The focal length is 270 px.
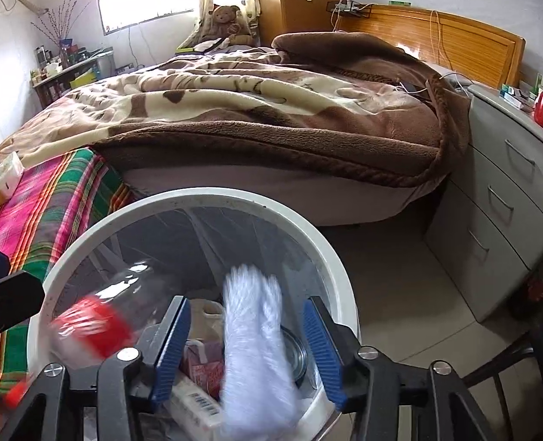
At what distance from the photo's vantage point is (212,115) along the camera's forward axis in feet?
1.756

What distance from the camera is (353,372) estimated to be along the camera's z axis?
0.071 meters

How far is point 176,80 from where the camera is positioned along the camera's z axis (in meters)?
0.704

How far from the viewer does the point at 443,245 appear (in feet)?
2.438

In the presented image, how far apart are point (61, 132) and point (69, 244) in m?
0.659

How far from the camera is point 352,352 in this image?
77 millimetres

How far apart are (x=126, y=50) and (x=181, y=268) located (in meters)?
2.680

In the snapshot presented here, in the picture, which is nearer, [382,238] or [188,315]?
[188,315]

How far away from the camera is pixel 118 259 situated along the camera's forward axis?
22.9 cm

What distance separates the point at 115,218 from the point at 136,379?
19.1cm

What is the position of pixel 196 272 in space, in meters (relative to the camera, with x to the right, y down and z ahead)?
(-0.084, 0.058, 0.288)

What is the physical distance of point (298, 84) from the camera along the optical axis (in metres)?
0.679

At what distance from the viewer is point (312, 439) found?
0.307ft

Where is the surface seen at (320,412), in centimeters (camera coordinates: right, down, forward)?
(2.7, 9.4, 10.4)

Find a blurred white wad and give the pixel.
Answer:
(257, 352)

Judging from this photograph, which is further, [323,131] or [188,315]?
[323,131]

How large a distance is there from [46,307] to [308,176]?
1.481 feet
